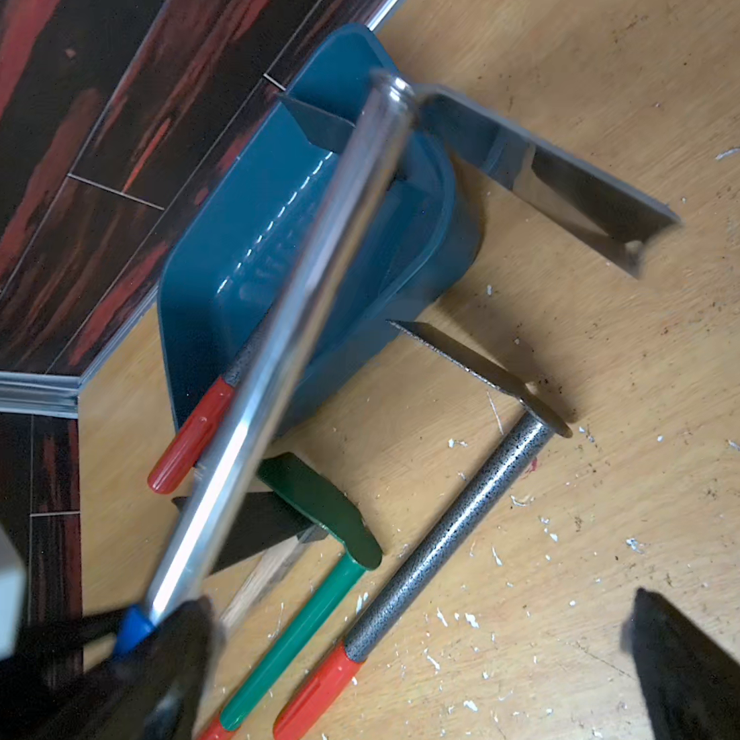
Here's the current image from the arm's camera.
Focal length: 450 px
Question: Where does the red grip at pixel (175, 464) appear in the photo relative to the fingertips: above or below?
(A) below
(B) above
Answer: (B)

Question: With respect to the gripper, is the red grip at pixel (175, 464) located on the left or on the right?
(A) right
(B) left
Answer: (B)

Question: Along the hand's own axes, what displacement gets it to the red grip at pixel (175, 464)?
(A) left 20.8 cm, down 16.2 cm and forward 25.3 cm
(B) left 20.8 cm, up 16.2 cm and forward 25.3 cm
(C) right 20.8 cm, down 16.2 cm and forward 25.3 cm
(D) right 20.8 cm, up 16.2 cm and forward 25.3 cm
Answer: (A)

